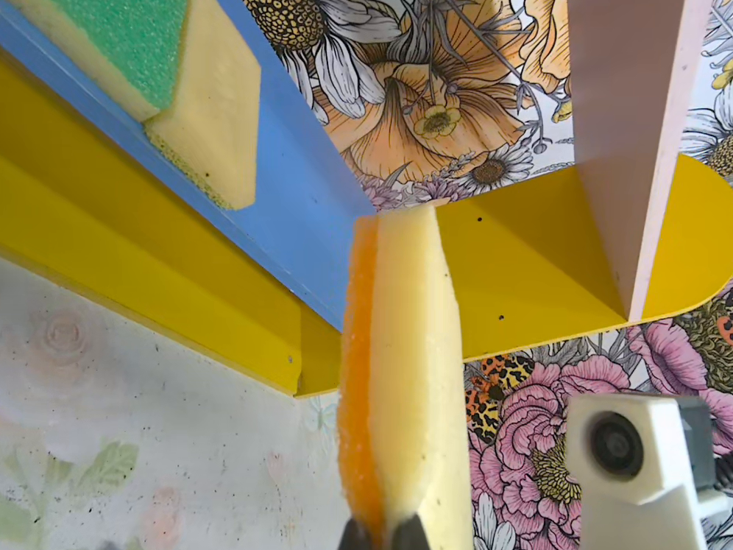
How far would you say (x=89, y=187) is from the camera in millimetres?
381

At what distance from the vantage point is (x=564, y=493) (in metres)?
0.762

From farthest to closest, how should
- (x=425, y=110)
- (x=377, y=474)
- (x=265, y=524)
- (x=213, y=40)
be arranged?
(x=425, y=110)
(x=265, y=524)
(x=213, y=40)
(x=377, y=474)

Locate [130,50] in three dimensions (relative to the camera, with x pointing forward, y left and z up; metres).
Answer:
(0.221, 0.104, 0.093)

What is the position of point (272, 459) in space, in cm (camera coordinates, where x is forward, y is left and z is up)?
(55.5, 10.3, -18.9)

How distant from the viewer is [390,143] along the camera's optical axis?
71.3 cm

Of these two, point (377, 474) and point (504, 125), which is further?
point (504, 125)

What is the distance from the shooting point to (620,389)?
2.587ft

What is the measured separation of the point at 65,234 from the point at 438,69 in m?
0.451

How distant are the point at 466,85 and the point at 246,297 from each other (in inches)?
14.75

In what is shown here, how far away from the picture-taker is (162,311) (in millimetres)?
428

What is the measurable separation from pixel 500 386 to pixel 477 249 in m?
0.342

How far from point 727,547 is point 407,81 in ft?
2.380

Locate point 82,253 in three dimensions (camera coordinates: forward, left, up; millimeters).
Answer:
(363, 203, 15)

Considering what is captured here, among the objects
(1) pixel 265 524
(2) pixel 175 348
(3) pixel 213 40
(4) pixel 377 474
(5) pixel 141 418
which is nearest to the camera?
(4) pixel 377 474

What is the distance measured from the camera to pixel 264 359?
1.851ft

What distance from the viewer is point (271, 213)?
1.183 feet

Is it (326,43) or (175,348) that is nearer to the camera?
(175,348)

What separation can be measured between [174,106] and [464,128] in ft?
1.725

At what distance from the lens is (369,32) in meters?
0.565

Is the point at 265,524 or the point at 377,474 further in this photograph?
the point at 265,524

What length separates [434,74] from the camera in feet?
2.031

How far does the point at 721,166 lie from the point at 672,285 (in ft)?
1.458
